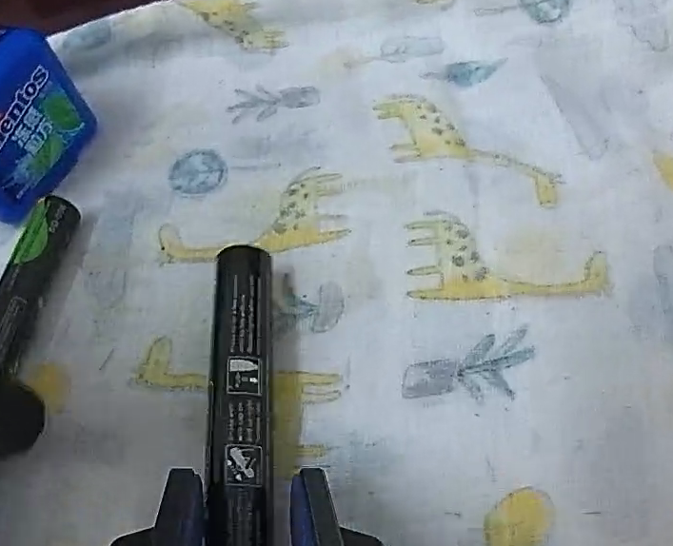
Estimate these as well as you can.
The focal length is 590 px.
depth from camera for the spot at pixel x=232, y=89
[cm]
20 centimeters or so.

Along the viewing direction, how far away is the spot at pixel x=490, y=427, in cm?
Close to 13 centimeters.

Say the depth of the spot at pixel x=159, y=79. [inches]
Estimated at 8 inches.

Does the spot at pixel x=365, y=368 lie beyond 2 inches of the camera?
yep

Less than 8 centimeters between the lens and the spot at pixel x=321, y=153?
nope

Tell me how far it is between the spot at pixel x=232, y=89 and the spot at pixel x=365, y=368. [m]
The distance is about 0.12 meters.

